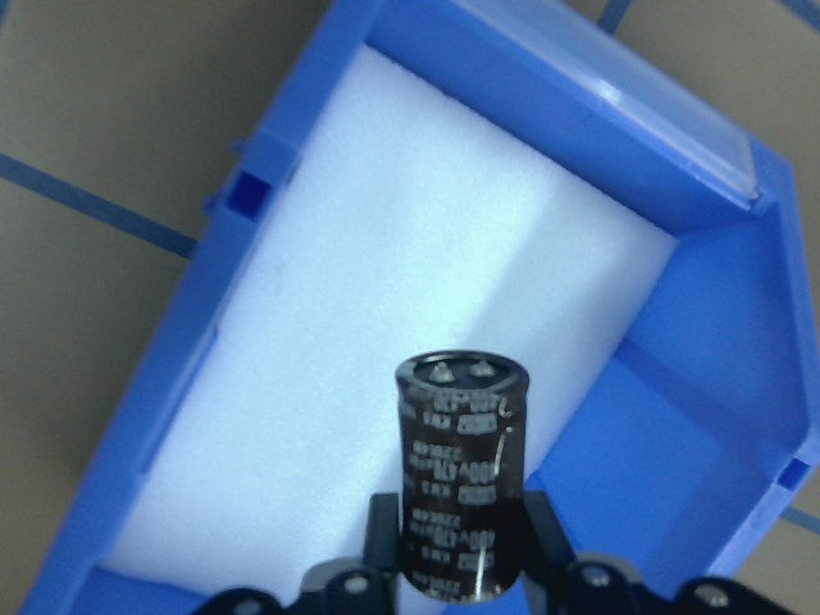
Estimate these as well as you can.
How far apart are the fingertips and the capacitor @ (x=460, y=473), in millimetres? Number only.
38
